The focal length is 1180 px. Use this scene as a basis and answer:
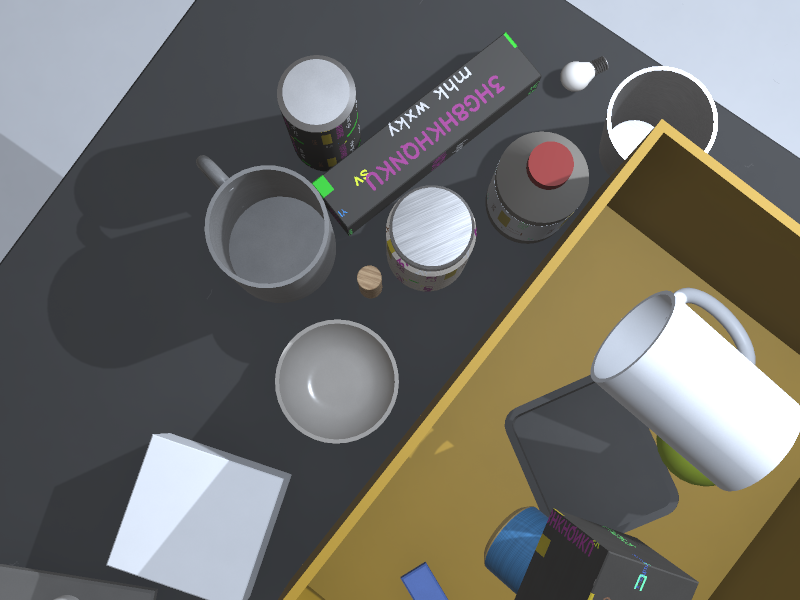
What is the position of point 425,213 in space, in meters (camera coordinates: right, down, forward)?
(0.017, -0.058, 0.791)

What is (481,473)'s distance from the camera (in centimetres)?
89.2

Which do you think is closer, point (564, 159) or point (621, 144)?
point (564, 159)

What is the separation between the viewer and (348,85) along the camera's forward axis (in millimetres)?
787

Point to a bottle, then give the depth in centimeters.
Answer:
(536,187), 79.1 centimeters

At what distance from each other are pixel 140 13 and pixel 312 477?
0.966 meters

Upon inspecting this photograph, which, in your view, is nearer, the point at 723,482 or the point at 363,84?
the point at 723,482

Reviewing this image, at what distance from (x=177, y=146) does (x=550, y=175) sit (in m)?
0.310

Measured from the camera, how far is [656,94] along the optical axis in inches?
34.16

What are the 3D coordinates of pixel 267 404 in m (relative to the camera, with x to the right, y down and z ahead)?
(-0.101, 0.080, 0.899)

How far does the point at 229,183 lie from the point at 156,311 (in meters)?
0.147

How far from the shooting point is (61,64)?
163.5cm

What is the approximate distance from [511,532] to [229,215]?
12.20 inches

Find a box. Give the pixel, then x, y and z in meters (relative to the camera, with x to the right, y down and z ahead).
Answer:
(198, 519), at (-0.141, 0.153, 0.824)

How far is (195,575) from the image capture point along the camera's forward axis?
2.690ft

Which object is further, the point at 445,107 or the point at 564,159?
the point at 445,107

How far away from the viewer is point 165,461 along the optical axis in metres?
0.828

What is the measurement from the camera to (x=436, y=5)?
0.931 m

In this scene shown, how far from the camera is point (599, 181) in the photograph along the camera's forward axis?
36.13 inches
